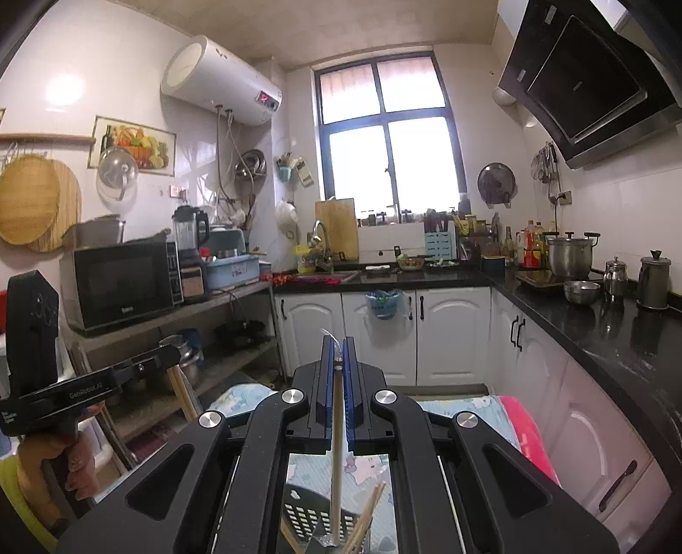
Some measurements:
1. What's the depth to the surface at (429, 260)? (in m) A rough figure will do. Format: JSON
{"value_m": 1.7}
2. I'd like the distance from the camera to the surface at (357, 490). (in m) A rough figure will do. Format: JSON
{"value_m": 0.3}
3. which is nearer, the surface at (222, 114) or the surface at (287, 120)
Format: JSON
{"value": "surface at (222, 114)"}
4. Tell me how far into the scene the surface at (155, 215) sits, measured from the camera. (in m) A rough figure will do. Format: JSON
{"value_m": 1.1}
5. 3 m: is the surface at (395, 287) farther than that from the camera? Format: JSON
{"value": false}
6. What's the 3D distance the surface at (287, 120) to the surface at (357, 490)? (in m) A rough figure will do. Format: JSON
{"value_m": 2.4}
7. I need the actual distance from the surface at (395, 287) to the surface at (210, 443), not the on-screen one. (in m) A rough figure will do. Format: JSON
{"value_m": 1.3}
